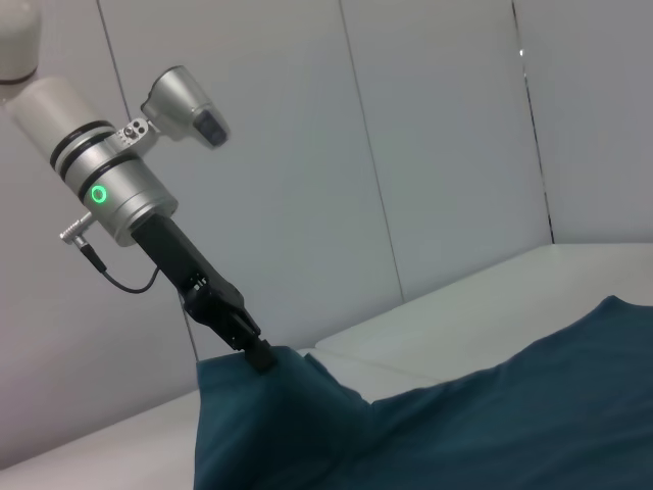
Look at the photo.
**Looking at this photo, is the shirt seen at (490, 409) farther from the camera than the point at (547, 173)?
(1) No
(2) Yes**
1

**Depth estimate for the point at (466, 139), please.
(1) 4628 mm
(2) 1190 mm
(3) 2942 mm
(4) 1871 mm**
2

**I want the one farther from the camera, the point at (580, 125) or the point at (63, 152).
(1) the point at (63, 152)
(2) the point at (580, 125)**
2

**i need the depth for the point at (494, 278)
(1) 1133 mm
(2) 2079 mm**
1

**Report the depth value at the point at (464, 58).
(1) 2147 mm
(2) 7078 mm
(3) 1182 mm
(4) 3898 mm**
3

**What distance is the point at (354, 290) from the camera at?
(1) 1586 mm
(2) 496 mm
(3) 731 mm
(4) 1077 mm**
4

